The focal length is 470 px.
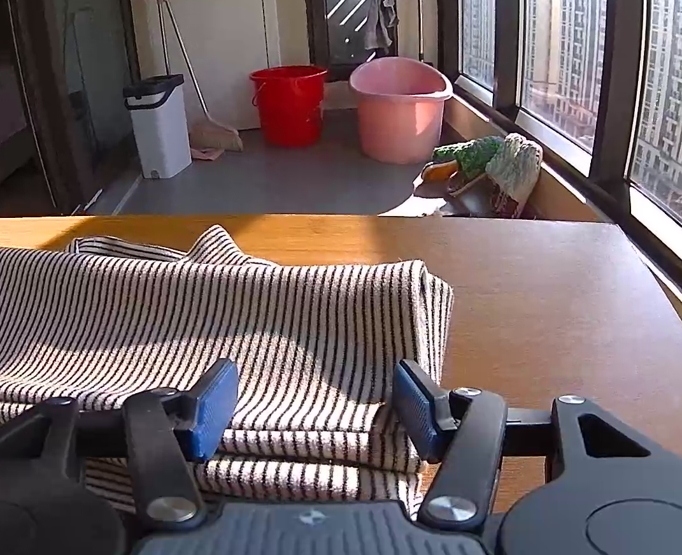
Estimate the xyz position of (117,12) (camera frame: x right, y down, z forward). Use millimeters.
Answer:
(-1033, -1241, 1815)

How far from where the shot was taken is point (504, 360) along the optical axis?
0.738 feet

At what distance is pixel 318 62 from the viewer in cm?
214.3

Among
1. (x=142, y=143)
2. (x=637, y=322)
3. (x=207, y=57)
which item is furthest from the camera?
(x=207, y=57)

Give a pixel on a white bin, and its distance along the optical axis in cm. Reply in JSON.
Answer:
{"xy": [160, 126], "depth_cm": 166.0}

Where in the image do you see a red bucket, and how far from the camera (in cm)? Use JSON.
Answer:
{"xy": [288, 104], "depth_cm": 189.6}

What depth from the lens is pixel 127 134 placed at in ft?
6.751

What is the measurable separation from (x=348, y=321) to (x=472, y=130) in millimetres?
1811

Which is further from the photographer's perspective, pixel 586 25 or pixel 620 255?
pixel 586 25

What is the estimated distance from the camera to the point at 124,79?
197.4 centimetres

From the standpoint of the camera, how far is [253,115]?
85.21 inches

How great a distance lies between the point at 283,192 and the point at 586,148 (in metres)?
1.039

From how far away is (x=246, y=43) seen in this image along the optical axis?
6.575ft

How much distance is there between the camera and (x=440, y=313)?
0.169 m

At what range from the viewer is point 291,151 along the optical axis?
2.022 m

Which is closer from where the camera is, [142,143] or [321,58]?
[142,143]

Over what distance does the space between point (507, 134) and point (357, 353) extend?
5.088ft

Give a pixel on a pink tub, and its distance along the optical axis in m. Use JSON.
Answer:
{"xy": [397, 110], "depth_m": 1.703}

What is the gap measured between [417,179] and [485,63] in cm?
64.9

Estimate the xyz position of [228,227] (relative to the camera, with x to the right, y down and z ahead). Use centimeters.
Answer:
(-8.4, -3.7, 35.3)
